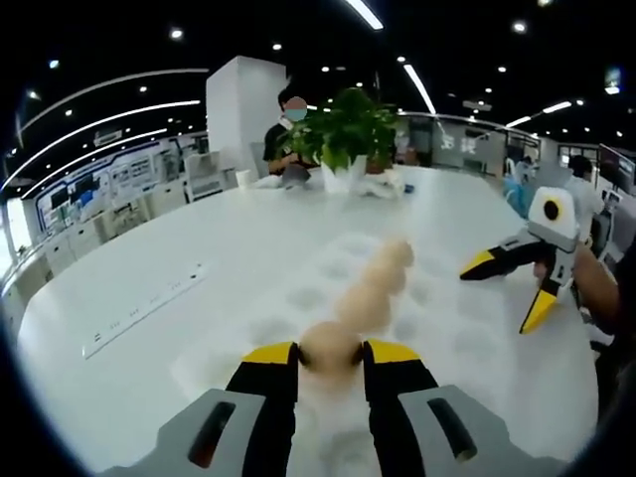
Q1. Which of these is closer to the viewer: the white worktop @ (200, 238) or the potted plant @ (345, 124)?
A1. white worktop

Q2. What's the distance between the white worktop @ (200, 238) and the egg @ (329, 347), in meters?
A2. 0.429

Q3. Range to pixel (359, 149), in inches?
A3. 21.1

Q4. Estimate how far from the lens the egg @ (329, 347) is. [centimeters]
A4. 10.2

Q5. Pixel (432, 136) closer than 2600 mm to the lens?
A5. no

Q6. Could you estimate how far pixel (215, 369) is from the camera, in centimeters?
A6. 11.8

